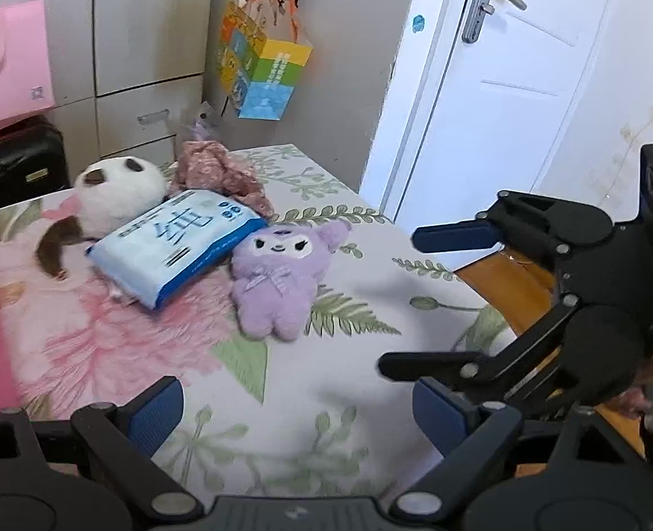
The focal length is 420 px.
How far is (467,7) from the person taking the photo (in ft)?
2.175

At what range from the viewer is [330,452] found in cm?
23.8

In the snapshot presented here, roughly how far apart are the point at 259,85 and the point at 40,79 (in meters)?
0.461

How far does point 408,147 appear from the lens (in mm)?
839

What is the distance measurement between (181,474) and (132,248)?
15.9 cm

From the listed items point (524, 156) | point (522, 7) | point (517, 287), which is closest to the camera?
point (522, 7)

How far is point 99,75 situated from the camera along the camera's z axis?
2.839 feet

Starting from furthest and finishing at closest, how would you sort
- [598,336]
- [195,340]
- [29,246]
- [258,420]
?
[29,246], [195,340], [258,420], [598,336]

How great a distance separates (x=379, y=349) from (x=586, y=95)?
1429mm

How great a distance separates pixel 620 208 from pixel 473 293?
4.277 feet

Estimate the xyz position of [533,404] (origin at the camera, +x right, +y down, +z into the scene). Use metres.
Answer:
(0.082, 0.053, 0.143)

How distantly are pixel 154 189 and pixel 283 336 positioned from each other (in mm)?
164

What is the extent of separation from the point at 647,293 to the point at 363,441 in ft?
0.619

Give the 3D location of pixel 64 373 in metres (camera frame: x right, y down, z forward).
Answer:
(-0.172, 0.070, 0.229)

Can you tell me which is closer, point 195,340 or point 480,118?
point 195,340

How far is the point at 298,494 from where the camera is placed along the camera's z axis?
213 millimetres

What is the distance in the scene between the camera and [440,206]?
1.077 meters

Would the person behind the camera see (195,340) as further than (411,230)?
No

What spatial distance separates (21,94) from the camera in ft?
2.015

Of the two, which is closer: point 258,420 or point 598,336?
point 598,336

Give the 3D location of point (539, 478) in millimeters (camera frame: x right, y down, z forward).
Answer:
(40, 38, 62)

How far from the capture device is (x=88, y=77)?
33.23 inches

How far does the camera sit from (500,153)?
1095 mm
